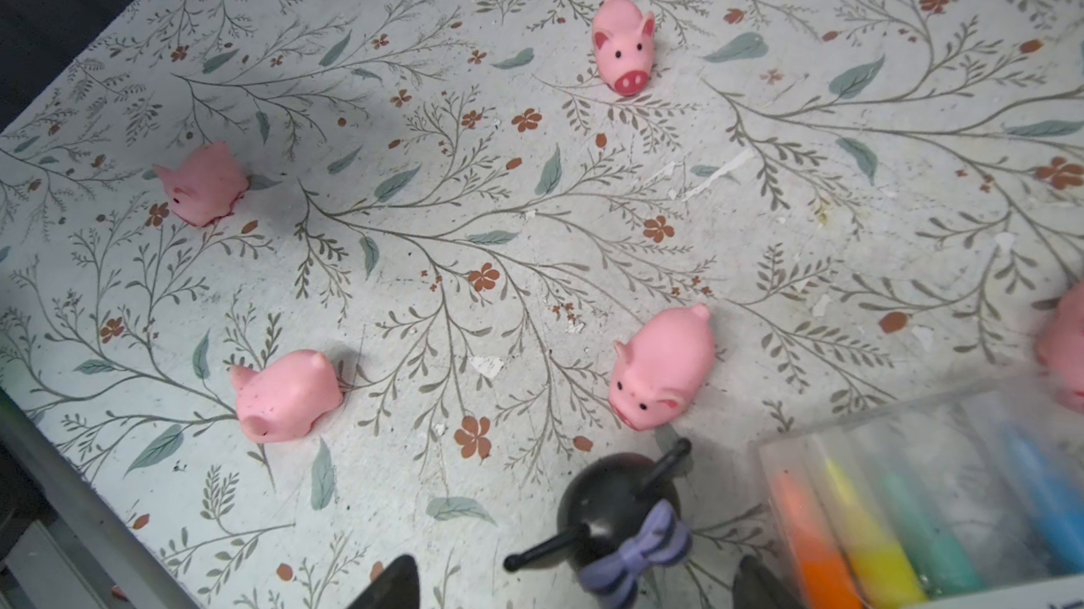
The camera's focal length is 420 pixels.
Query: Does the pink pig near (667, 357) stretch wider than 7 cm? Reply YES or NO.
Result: NO
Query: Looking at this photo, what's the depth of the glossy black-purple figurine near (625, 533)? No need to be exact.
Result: The depth is 0.11 m.
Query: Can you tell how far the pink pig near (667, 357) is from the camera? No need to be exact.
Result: The pink pig near (667, 357) sits about 0.15 m away.
